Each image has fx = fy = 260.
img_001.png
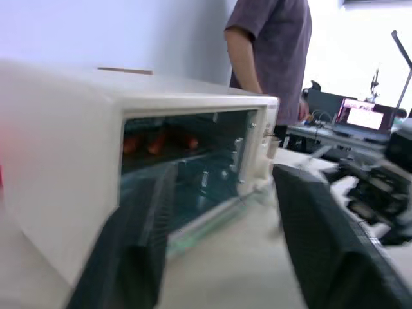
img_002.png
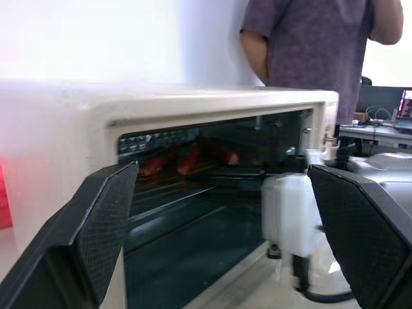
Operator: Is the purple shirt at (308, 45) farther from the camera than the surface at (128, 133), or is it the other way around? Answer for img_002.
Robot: purple shirt at (308, 45)
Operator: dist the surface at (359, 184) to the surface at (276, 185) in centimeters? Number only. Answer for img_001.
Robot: 25.3
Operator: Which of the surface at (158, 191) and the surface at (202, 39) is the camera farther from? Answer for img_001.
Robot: surface at (202, 39)
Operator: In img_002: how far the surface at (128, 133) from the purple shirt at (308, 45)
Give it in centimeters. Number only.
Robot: 86.5
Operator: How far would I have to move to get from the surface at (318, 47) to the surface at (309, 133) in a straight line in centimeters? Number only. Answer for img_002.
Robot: 64.2
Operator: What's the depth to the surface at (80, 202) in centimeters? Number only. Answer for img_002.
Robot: 6.7
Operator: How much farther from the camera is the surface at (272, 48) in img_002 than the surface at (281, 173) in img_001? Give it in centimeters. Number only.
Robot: 78.4
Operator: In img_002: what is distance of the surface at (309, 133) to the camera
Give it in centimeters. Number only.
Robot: 31.6
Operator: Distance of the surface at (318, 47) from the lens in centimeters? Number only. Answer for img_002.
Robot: 81.9
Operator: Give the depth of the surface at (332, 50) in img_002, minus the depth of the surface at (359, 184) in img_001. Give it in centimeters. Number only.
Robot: 51.9
